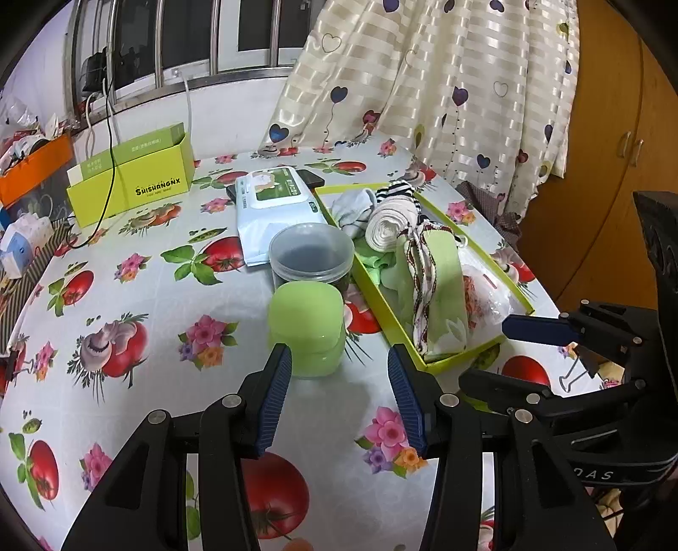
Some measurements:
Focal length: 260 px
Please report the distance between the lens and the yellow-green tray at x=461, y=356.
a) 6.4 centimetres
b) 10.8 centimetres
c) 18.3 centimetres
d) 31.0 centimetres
c
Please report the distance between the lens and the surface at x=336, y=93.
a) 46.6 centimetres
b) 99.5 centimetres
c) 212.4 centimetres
a
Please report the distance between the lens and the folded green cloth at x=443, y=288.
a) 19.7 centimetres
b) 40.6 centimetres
a
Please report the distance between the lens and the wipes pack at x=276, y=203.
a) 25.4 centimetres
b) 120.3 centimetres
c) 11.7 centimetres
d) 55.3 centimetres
a
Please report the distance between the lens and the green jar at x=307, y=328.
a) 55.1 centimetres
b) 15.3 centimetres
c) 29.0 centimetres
b
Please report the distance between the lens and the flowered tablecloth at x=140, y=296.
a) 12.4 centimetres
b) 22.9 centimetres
b
